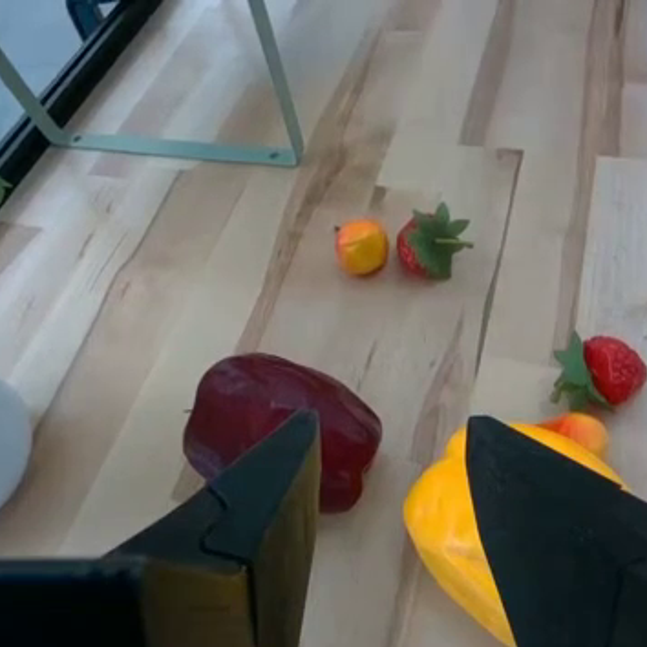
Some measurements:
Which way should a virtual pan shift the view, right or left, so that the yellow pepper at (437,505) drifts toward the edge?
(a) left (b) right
a

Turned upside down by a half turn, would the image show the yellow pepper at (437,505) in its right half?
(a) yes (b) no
b

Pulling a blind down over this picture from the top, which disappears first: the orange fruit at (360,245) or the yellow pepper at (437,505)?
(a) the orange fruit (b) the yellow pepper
a

